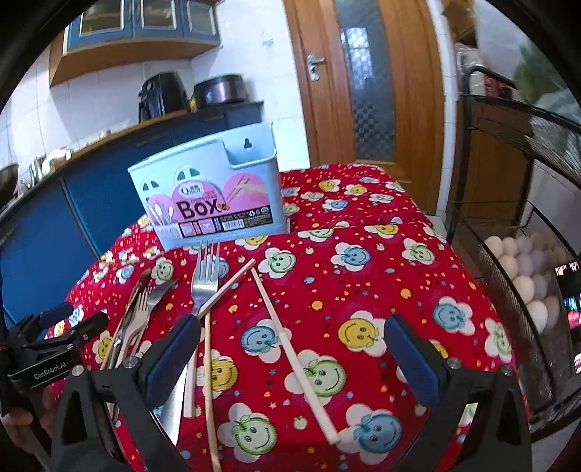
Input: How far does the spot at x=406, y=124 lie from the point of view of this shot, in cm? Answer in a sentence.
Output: The camera sees the spot at x=406, y=124 at a depth of 102.0 cm.
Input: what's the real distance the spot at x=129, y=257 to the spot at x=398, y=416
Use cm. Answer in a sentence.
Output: distance from the spot at x=129, y=257 to the spot at x=398, y=416 is roughly 41.8 cm
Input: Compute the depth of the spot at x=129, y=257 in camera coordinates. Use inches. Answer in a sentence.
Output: The estimated depth of the spot at x=129, y=257 from the camera is 12.3 in.
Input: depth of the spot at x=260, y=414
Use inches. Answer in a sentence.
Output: The estimated depth of the spot at x=260, y=414 from the camera is 4.4 in.
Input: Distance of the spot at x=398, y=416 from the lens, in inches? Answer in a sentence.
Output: Looking through the camera, the spot at x=398, y=416 is about 3.7 in away.
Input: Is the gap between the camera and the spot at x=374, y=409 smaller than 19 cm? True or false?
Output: True
